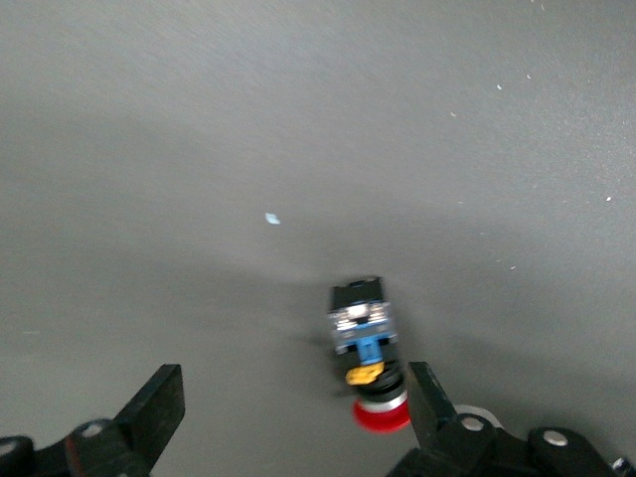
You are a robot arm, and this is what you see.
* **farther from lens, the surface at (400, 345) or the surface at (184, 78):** the surface at (400, 345)
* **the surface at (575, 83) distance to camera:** 0.188m
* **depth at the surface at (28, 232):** 0.223m
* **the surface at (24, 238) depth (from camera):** 0.224m
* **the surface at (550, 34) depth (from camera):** 0.182m
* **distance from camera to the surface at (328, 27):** 0.186m
